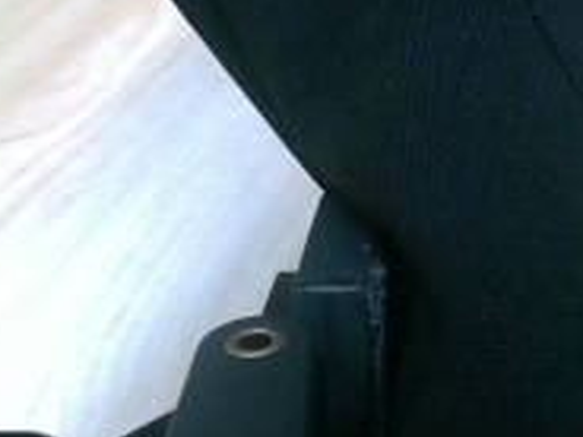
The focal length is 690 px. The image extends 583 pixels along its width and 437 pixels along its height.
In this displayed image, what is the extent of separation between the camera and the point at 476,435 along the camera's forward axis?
8.2 cm

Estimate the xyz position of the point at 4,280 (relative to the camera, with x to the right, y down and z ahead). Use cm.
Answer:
(-8.6, 1.9, 22.9)

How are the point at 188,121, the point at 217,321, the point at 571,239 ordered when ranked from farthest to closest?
the point at 188,121
the point at 217,321
the point at 571,239

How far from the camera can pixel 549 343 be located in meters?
0.078

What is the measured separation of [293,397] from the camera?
0.225ft

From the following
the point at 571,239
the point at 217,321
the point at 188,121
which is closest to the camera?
the point at 571,239

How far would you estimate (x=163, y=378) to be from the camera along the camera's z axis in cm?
21.4

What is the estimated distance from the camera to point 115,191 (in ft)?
0.786

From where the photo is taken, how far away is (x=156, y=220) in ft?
0.772

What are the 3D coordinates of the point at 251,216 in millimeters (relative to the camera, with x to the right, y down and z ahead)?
(-12, 0, 234)

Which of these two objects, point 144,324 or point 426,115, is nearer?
point 426,115

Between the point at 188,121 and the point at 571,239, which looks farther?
the point at 188,121

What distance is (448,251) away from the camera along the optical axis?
0.082 m

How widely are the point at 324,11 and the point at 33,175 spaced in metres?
0.178

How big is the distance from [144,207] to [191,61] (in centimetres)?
5.9

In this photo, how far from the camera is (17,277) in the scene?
0.751 feet

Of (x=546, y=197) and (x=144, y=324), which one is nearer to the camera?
(x=546, y=197)

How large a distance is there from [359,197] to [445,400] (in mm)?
28

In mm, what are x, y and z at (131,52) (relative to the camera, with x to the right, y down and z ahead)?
(-55, -59, 263)

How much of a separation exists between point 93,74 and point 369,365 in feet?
0.661

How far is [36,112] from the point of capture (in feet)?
0.830

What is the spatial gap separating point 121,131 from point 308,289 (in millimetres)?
179

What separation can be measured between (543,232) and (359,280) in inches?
0.91
